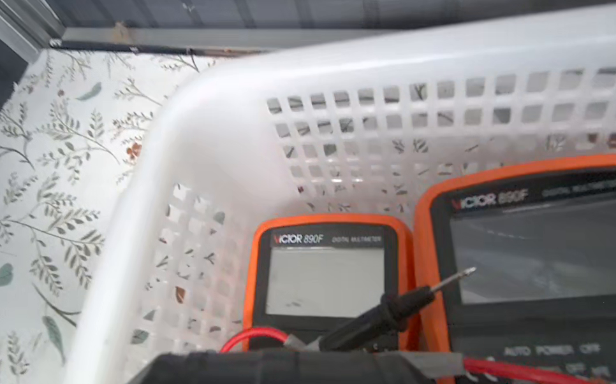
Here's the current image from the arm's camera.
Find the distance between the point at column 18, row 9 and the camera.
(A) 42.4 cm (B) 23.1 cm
(A) 42.4 cm
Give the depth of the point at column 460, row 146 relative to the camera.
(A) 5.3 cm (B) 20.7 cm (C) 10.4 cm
(B) 20.7 cm
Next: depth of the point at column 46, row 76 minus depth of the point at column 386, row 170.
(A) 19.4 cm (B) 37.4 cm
(A) 19.4 cm
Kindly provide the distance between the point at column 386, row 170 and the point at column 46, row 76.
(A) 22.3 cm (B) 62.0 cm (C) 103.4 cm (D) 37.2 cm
(D) 37.2 cm
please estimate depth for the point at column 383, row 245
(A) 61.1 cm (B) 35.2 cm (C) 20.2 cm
(C) 20.2 cm
